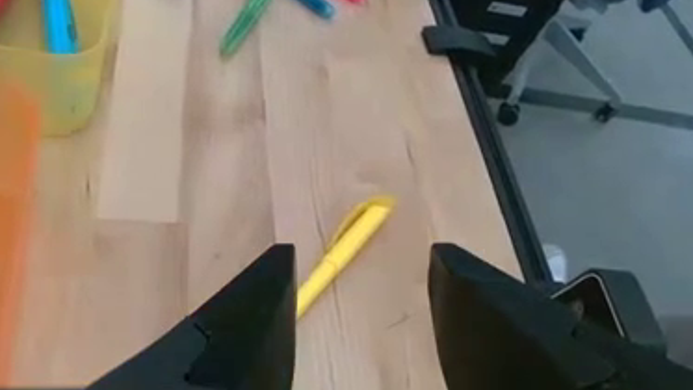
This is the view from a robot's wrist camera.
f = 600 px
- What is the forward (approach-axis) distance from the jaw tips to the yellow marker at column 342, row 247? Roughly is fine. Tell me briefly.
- 191 millimetres along the approach axis.
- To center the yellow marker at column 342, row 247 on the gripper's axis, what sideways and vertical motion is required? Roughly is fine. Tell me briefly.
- You'd move 5 millimetres to the right and 92 millimetres down.
